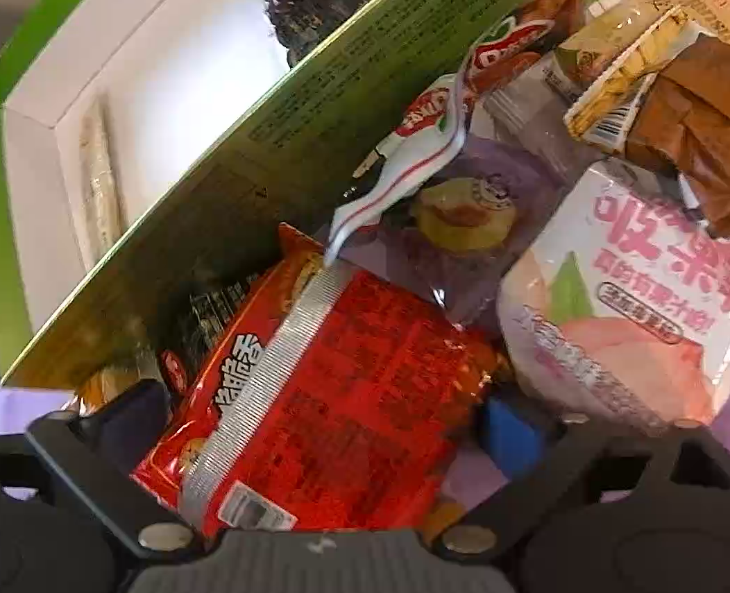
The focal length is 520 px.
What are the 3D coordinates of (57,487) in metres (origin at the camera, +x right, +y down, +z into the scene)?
(-0.047, 0.031, 0.066)

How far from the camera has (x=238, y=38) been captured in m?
0.235

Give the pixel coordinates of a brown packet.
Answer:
[729, 130]

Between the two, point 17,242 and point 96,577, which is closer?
point 96,577

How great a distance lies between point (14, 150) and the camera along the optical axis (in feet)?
0.764

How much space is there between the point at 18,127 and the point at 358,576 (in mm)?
311

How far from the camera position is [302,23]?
6.82 inches

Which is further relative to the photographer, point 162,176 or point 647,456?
point 162,176

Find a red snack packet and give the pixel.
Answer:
(327, 401)

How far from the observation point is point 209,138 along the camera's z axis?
0.231m

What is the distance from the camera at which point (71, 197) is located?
25.7 cm

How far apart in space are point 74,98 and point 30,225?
108 mm

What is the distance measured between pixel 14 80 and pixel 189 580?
309mm

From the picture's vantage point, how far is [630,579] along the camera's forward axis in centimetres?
4.8

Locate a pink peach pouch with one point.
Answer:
(646, 304)

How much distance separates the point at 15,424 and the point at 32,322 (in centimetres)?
13.8

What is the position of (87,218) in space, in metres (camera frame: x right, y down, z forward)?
(-0.152, -0.041, 0.251)

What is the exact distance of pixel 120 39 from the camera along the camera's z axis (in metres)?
0.255

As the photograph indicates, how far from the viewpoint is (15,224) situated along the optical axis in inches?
8.16

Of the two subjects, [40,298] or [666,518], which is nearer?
[666,518]
